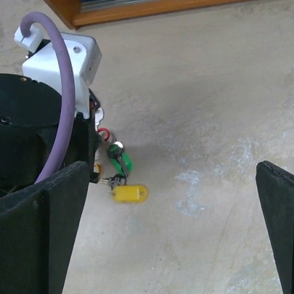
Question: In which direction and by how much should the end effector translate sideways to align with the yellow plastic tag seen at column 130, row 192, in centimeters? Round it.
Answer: 6 centimetres left

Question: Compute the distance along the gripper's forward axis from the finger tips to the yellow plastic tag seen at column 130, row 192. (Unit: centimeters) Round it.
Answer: approximately 10 centimetres

